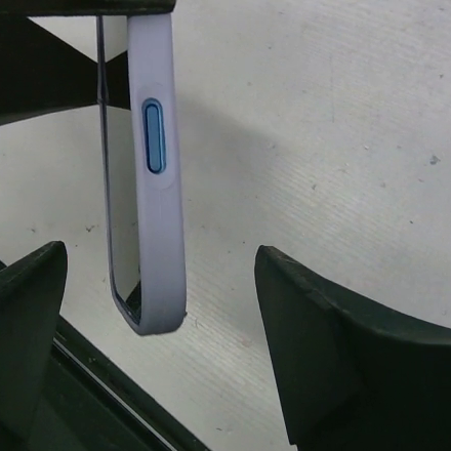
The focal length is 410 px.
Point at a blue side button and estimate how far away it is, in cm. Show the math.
Location: (154, 122)
Edge pixels: (151, 98), (157, 173)
Span in pixels = sqrt((157 - 151)**2 + (173 - 98)**2) = 75 px
Physical span ~ 1.9 cm
Depth = focal length * physical span / span in pixels = 410 * 1.9 / 75 = 10.4 cm
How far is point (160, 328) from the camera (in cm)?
10.3
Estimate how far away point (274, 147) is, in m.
0.267
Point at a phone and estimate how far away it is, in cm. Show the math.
Location: (135, 45)
Edge pixels: (132, 17), (151, 333)
Span in pixels = sqrt((151 - 132)**2 + (333 - 17)**2) = 317 px
Physical span ~ 8.0 cm
Depth = focal length * physical span / span in pixels = 410 * 8.0 / 317 = 10.3 cm
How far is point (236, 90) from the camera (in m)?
0.282
